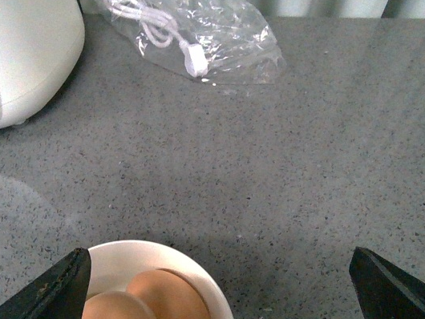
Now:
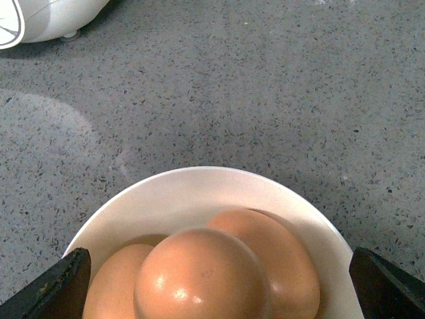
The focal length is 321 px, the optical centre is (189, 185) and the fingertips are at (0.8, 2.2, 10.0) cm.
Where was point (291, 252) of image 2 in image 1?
[189, 303]
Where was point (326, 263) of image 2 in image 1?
[216, 311]
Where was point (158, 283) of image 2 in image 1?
out of view
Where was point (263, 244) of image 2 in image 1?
[167, 297]
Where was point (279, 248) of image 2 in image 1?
[179, 300]
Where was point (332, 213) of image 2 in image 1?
[230, 265]
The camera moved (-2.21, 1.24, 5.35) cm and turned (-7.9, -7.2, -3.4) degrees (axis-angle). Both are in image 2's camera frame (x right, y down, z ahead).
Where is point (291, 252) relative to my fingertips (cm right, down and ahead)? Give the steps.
Match in image 1: (189, 303)
Lens distortion: small
With the camera's turn undone = (189, 303) rotated by (7.9, 7.2, 3.4) degrees = (223, 256)
Disparity in x = 223 - 291 = -68 px
Pixels from centre = 223 - 189 = 34 px
Depth = (focal length × move right - pixels from centre × move ahead) / disparity = (321 × (-2.21) - 34 × 5.35) / (-68) = (-709.41 - 181.9) / (-68) = -891.31 / (-68) = 13.1 cm
Right of the camera = (x - centre x) × depth / focal length = (291 - 189) × 13.1 / 321 = 4.2 cm
Down from the camera = (y - centre y) × depth / focal length = (252 - 185) × 13.1 / 321 = 2.7 cm
From the fingertips = (right, down, depth) - fingertips = (4.2, 2.7, 13.1) - (0.8, 2.2, 10.0) = (3.4, 0.5, 3.1) cm
Between the fingers? no
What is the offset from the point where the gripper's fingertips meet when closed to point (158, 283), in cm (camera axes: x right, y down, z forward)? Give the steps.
Match in image 1: out of view, so can't triangulate
Depth by eye ≈ 8.3 cm
Right of the camera = (x - centre x) × depth / focal length = (158 - 189) × 8.3 / 321 = -0.8 cm
Down from the camera = (y - centre y) × depth / focal length = (283 - 185) × 8.3 / 321 = 2.5 cm
From the fingertips = (right, down, depth) - fingertips = (-0.8, 2.5, 8.3) - (0.8, 2.2, 10.0) = (-1.6, 0.3, -1.7) cm
Between the fingers? yes
